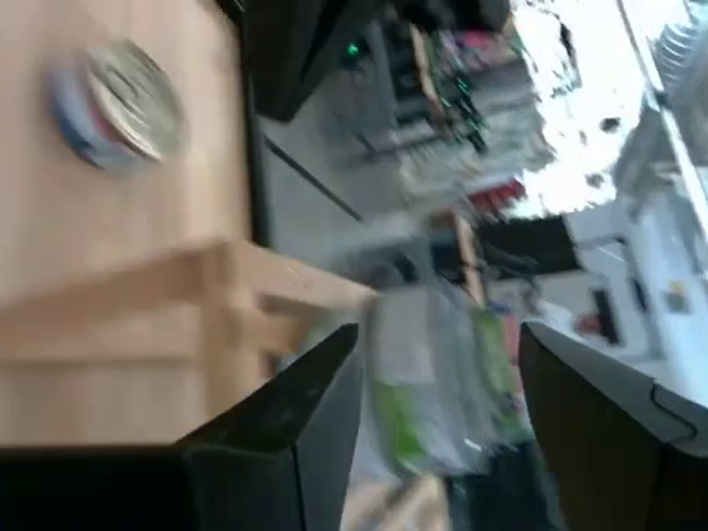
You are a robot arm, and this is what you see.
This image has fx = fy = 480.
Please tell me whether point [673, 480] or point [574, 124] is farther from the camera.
point [574, 124]
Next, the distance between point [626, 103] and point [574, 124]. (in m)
0.43 metres
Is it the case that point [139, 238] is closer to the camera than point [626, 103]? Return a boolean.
true
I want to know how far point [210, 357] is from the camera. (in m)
0.17 metres
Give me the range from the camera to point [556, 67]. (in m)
3.80 metres
